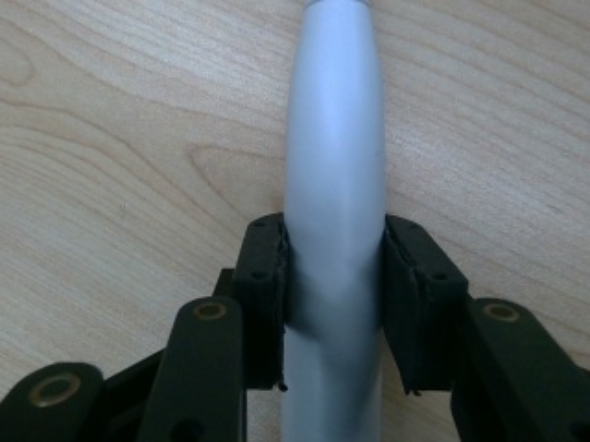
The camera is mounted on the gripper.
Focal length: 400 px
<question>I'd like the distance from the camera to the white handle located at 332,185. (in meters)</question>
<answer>The camera is 0.082 metres from the white handle located at 332,185.</answer>
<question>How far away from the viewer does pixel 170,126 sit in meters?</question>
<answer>Its depth is about 0.114 metres.</answer>
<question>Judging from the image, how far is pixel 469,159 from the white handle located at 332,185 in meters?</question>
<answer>About 0.047 metres, straight-line.</answer>
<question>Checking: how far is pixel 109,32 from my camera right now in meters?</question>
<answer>It's about 0.114 metres away.</answer>
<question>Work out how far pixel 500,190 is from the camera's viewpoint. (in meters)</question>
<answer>Estimated at 0.106 metres.</answer>
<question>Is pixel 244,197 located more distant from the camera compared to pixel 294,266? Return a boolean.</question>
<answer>True</answer>
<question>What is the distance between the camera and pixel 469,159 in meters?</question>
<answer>0.107 metres, roughly.</answer>
